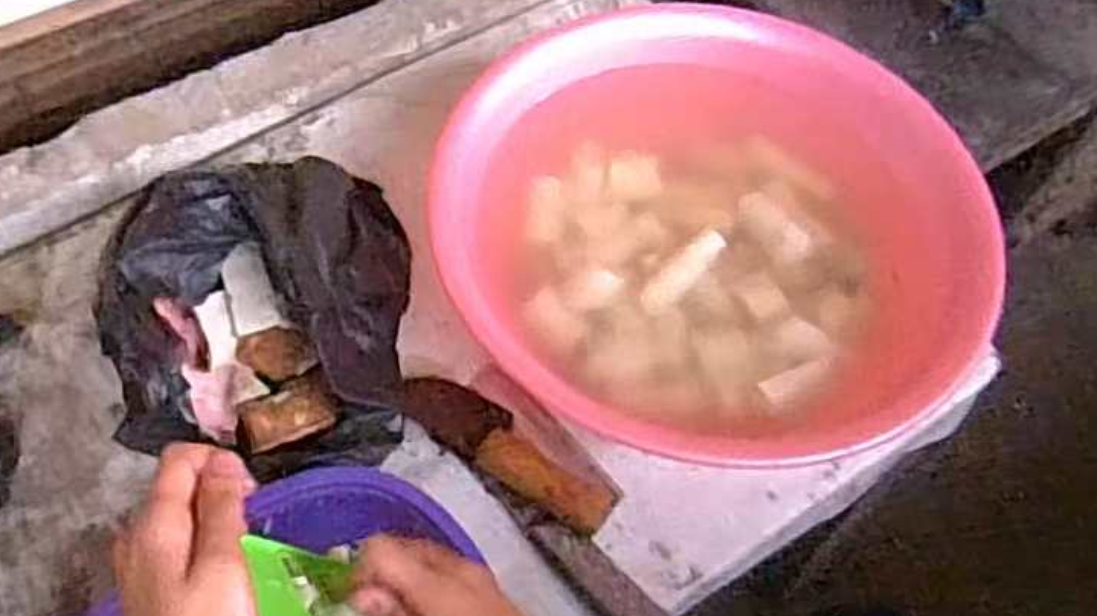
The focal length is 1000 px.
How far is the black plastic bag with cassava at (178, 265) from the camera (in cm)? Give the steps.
Endpoints: (264, 161), (264, 483)
Actual span ≈ 23.8 cm
Span in pixels = 483 − 161 = 322 px
Depth = focal length × actual span ÷ span in pixels = 1000 × 23.8 ÷ 322 = 73.9 cm
